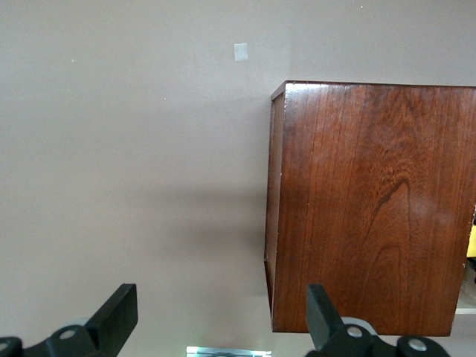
(1) Under 4.7in from my fingertips to the box at (371, 201)?
[A] Yes
[B] No
Solution: B
